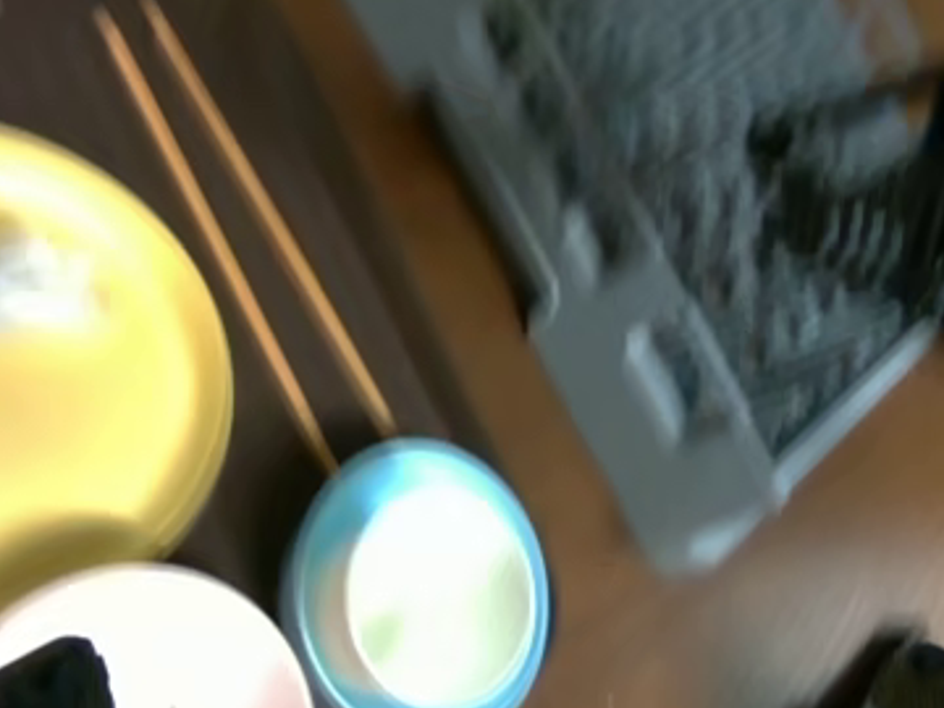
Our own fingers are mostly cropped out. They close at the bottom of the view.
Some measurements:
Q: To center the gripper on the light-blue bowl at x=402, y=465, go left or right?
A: Hmm, left.
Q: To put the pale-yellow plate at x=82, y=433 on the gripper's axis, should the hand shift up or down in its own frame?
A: Shift down.
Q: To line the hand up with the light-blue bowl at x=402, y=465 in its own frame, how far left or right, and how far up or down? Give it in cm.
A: The gripper should go 4 centimetres to the left and 12 centimetres down.
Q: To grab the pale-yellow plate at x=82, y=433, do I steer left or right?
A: I'm going with left.
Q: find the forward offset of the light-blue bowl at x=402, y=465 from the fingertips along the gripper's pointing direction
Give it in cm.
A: 24 centimetres along the approach axis.
